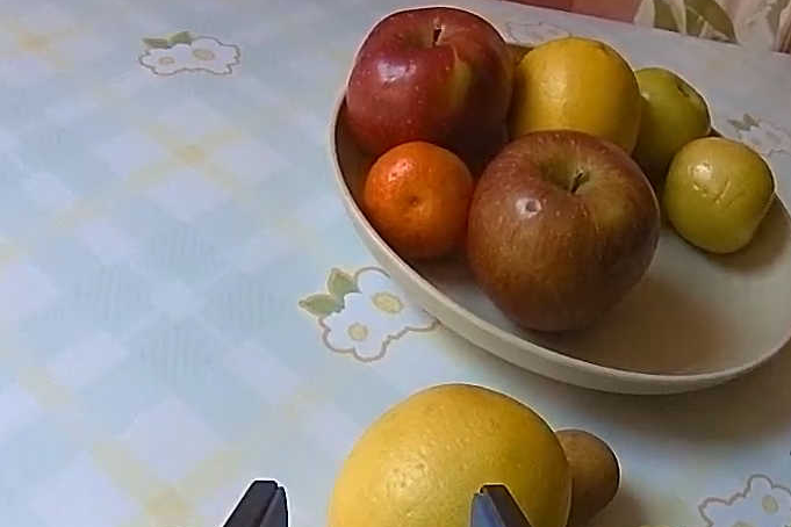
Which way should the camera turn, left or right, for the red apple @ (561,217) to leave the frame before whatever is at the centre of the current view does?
Left.
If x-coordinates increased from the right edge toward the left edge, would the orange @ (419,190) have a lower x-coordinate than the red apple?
No.
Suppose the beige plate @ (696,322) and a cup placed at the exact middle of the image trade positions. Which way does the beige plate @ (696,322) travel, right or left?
Left.
